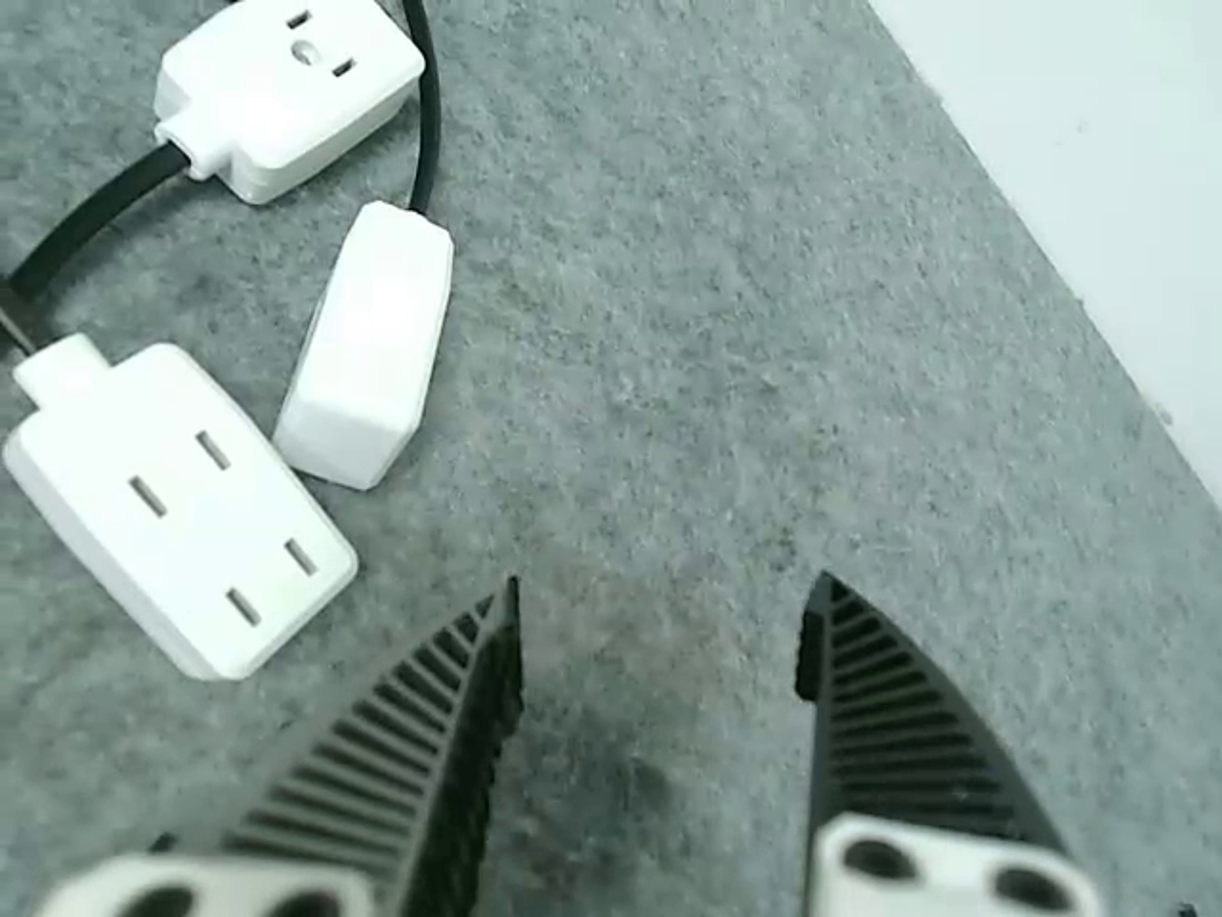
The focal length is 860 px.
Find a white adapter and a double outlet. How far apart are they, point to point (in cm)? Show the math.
White adapter: at (367, 342), depth ≈ 15.1 cm
Double outlet: at (180, 509), depth ≈ 13.2 cm
Difference across the image ≈ 3.6 cm
Depth difference = 15.1 − 13.2 = 1.9 cm
Distance = √(difference across the image² + depth difference²) = √(3.6² + 1.9²) = 4.1 cm
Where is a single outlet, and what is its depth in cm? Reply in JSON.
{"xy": [285, 86], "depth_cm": 17.0}
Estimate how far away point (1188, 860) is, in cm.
33.0
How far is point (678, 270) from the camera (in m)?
0.253
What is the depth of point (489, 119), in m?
0.226
